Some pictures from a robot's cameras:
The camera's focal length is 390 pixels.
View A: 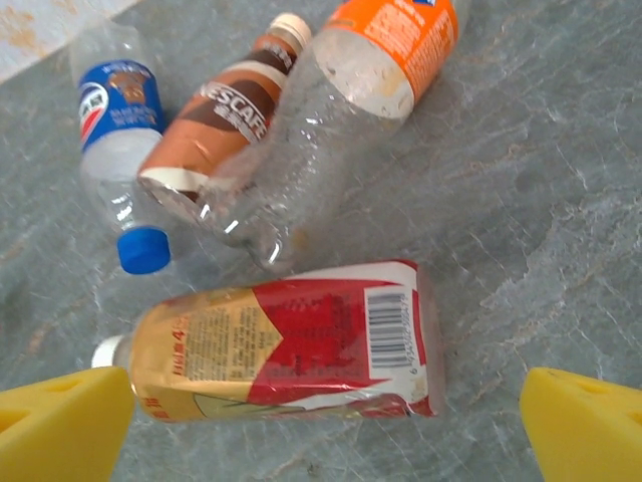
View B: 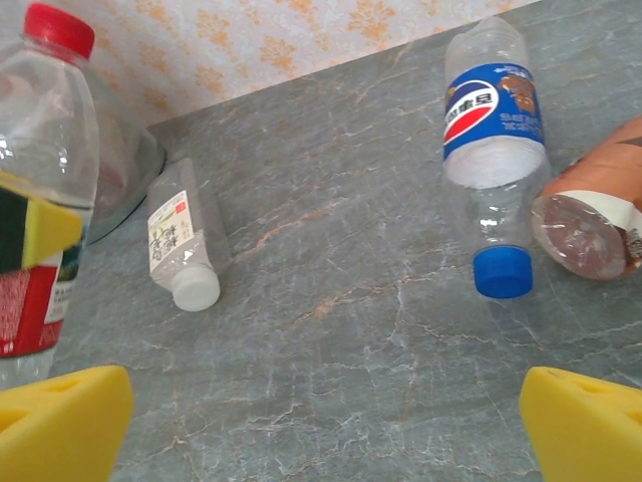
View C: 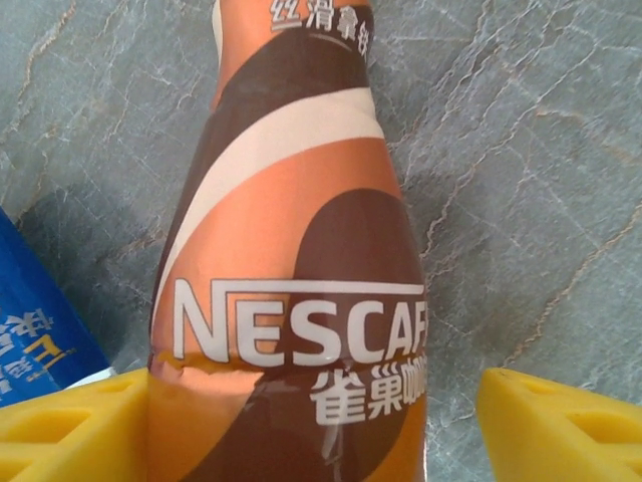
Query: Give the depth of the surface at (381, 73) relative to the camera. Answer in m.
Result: 0.11
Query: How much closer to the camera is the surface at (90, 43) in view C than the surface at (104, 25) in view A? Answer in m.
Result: 0.19
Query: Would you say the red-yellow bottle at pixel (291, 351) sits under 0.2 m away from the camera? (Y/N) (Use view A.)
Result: Y
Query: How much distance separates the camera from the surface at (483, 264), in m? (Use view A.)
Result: 0.21
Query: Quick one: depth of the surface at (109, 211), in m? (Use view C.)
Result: 0.13
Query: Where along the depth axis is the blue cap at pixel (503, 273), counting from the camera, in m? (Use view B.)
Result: 0.21
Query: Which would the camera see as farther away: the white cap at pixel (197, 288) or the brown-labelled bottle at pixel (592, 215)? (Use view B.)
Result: white cap
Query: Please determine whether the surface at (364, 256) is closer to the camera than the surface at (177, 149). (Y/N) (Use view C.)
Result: Y
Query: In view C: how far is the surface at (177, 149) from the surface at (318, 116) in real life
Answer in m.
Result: 0.07
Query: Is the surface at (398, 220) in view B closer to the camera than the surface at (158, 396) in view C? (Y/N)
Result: N
